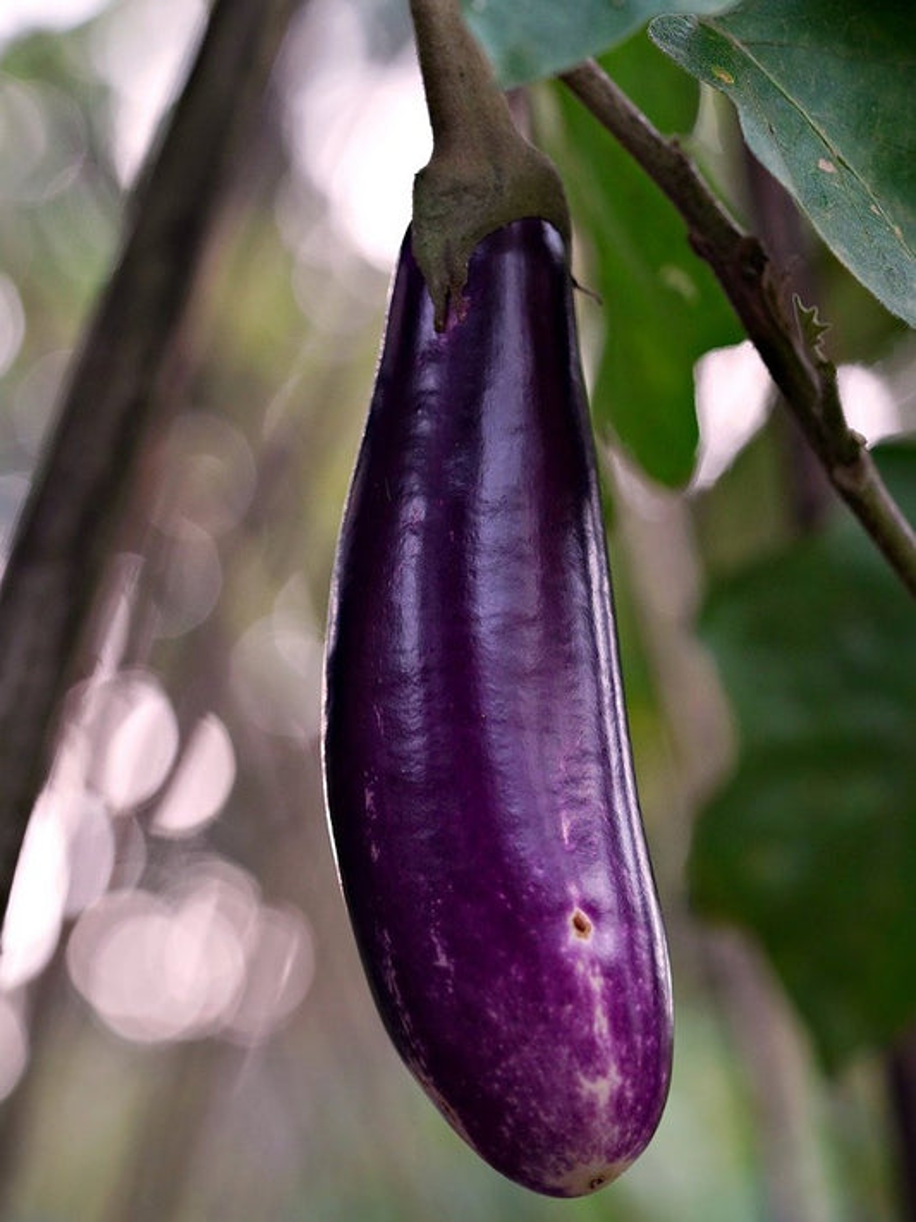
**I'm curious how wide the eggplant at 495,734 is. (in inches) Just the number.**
2.3

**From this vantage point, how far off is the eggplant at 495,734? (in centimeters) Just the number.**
50.5

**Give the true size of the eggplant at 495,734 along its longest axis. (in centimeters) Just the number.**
18.0

